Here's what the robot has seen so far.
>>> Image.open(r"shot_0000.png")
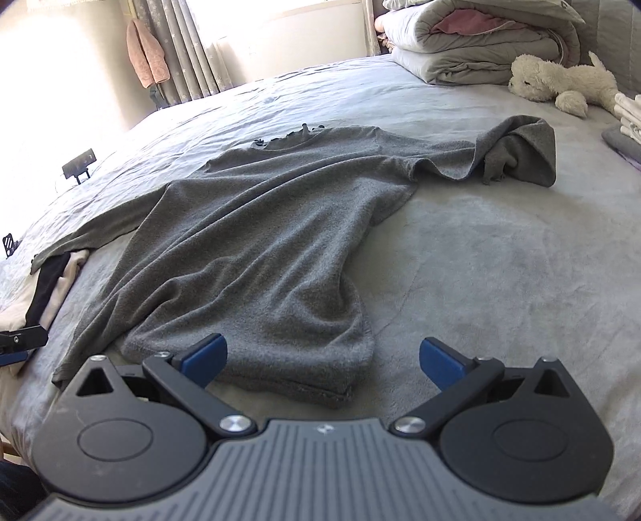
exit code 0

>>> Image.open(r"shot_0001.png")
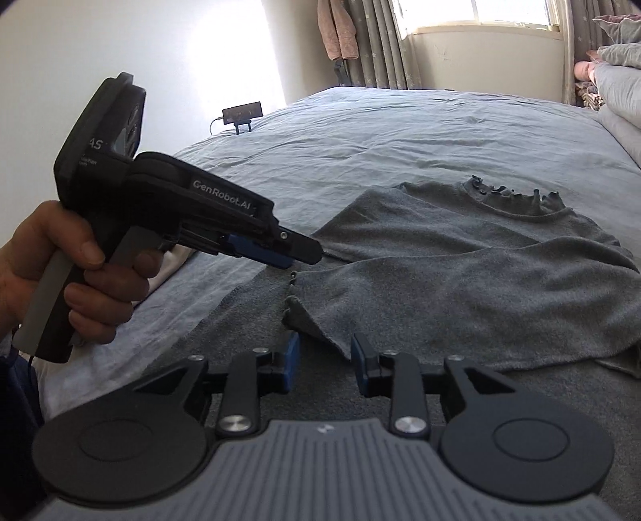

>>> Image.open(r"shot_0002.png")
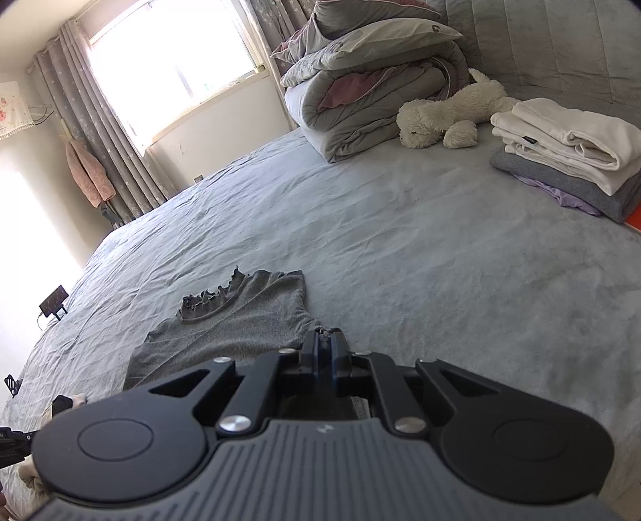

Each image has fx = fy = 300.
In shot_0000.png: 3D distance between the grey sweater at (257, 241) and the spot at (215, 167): 25.6 cm
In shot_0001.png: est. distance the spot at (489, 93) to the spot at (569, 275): 130.1 cm
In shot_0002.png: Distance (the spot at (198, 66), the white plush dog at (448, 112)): 255.1 cm
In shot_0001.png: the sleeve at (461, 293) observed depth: 20.2 cm
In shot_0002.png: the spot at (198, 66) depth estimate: 208.8 cm
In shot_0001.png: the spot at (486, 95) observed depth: 103.3 cm
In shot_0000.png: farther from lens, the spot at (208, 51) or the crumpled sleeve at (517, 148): The spot at (208, 51)
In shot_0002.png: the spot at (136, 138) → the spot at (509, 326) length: 291.6 cm
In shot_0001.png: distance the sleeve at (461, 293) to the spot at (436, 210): 14.0 cm
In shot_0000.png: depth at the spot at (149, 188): 50.5 cm
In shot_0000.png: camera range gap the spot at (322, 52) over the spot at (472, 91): 151.1 cm
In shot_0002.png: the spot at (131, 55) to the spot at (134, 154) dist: 100.7 cm
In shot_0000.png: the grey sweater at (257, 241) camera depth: 28.2 cm
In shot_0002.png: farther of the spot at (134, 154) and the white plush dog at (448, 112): The spot at (134, 154)
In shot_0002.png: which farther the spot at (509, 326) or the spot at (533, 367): The spot at (509, 326)
